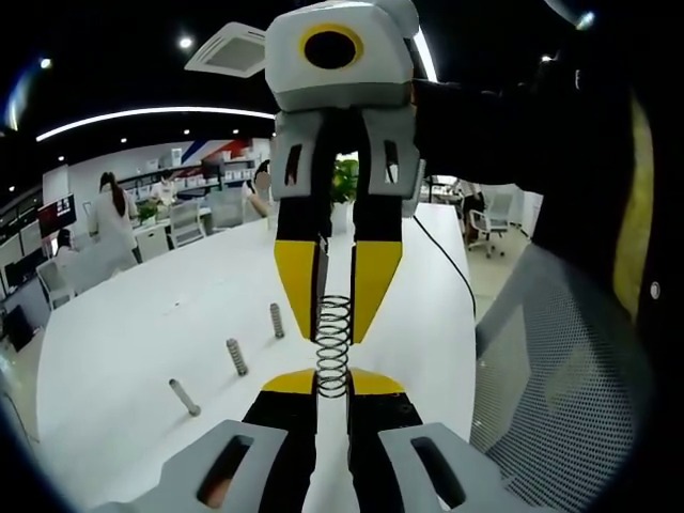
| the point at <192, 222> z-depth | 99.6in. |
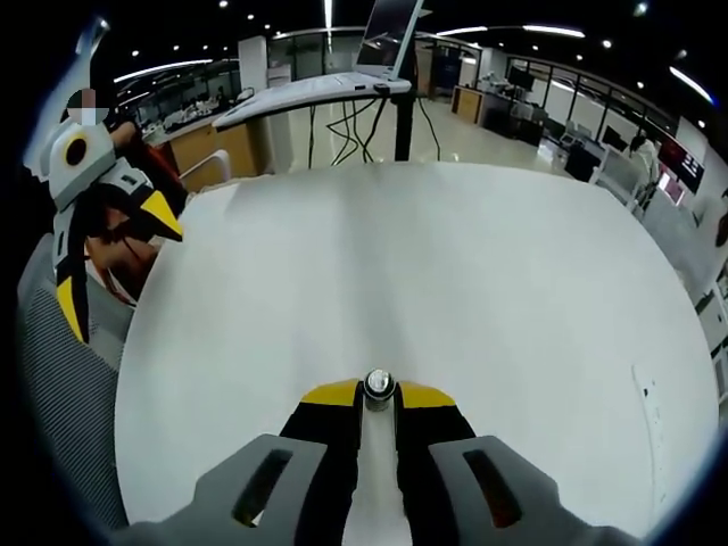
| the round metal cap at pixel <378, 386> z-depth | 4.6in. |
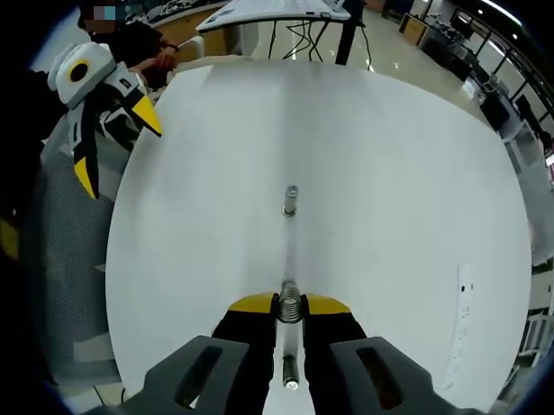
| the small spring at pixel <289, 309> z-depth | 4.3in. |
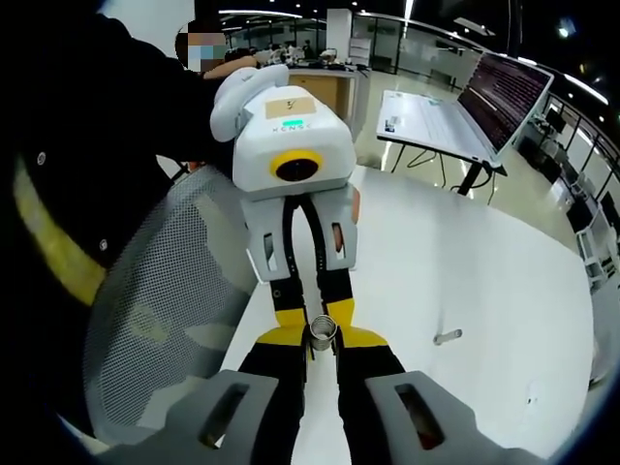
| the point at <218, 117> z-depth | 3.4in. |
